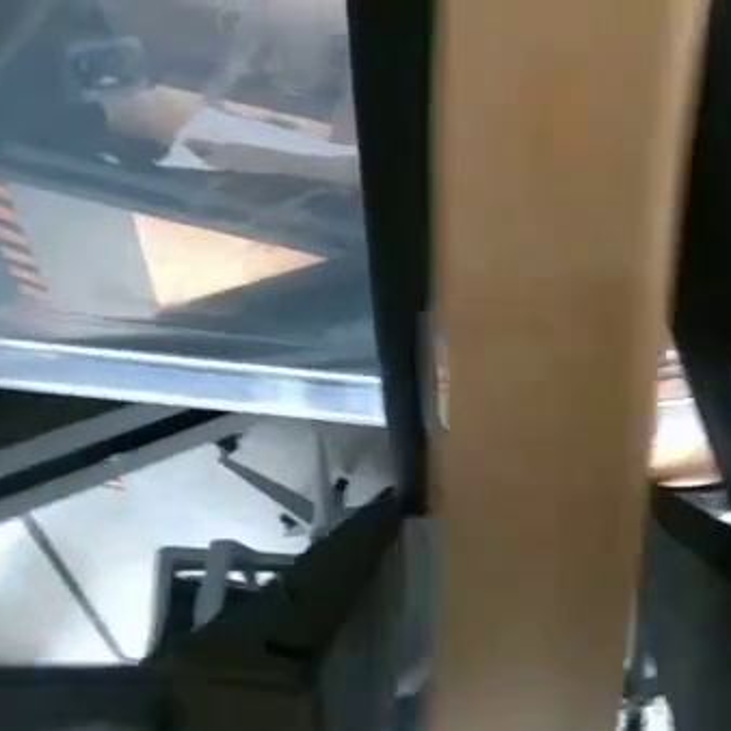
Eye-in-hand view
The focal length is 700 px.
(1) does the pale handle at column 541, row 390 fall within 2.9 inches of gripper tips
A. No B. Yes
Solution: B.
